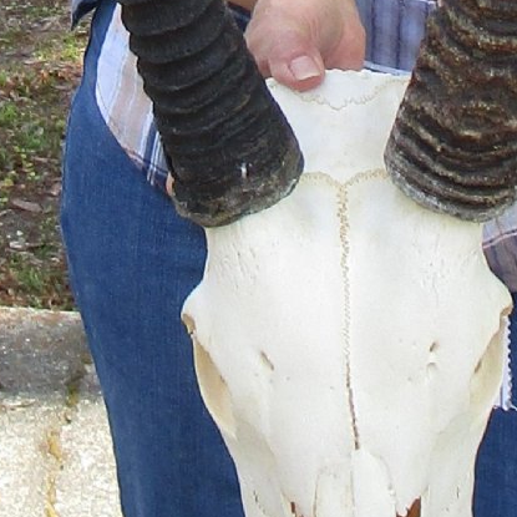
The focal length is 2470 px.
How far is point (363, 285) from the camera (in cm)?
112.4
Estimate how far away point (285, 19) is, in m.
1.17
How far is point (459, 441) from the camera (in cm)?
118.6
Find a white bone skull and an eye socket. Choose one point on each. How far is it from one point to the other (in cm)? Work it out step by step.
White bone skull: at (351, 440), depth ~ 113.7 cm
Eye socket: at (212, 386), depth ~ 118.3 cm
Difference in the image plane ~ 7.2 cm
Depth difference = 118.3 - 113.7 = 4.6 cm
Straight-line distance = sqrt(difference in the image plane**2 + depth difference**2) = sqrt(7.2**2 + 4.6**2) = 8.5 cm
